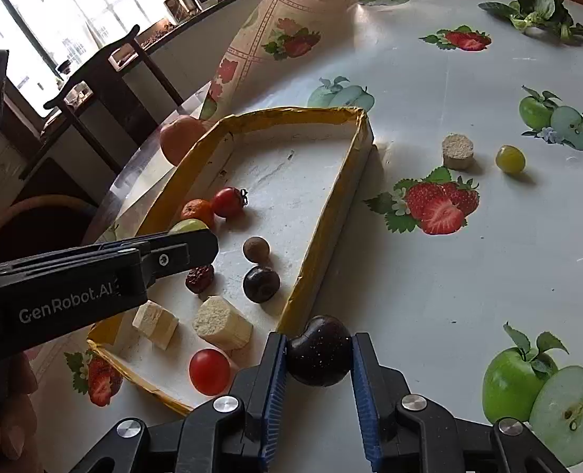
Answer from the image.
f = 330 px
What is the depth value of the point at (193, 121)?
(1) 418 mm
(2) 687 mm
(1)
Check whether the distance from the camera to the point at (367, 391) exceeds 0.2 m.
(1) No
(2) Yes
(1)
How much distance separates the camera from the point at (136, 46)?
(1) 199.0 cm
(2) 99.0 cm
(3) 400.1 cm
(2)
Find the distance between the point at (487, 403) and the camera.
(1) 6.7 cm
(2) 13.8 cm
(2)
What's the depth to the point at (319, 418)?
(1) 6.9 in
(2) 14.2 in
(1)
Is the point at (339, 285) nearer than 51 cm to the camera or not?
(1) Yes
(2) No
(1)
